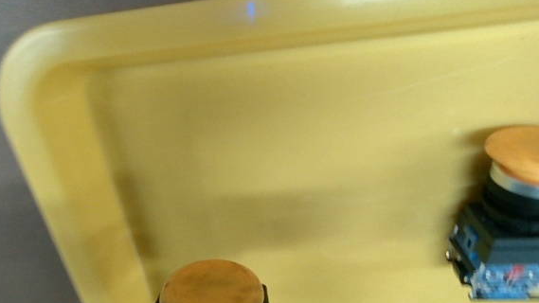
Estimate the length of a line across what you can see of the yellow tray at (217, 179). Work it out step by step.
Actual span ≈ 21.0 cm
Edges: (25, 175), (477, 175)
Span in the image = 477 - 25 = 452 px
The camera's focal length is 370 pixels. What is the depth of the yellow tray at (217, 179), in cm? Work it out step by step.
Distance from the camera = focal length · actual span / span in the image = 370 · 21.0 / 452 = 17.2 cm
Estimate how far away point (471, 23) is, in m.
0.143
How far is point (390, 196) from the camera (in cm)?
18.5
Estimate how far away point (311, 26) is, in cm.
12.7
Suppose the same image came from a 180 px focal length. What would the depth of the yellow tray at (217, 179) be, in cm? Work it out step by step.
Distance from the camera = focal length · actual span / span in the image = 180 · 21.0 / 452 = 8.4 cm
